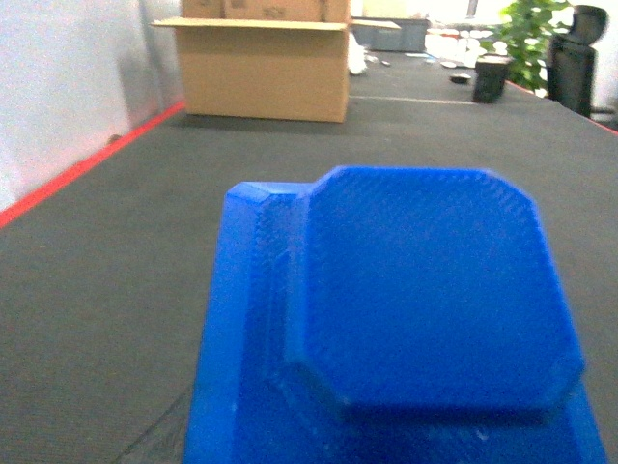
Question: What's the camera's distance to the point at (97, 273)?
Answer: I'd estimate 48.8 cm.

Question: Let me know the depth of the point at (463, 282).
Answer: 6.8 cm, roughly.

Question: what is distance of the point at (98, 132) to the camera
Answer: 88.2 cm, roughly.

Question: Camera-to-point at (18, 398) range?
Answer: The point at (18, 398) sits about 33.6 cm away.

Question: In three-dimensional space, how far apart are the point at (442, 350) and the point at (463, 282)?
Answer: Straight line: 1.4 cm.

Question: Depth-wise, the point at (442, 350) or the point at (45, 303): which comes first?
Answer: The point at (442, 350) is in front.

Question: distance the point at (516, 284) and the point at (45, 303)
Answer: I get 51.0 cm.

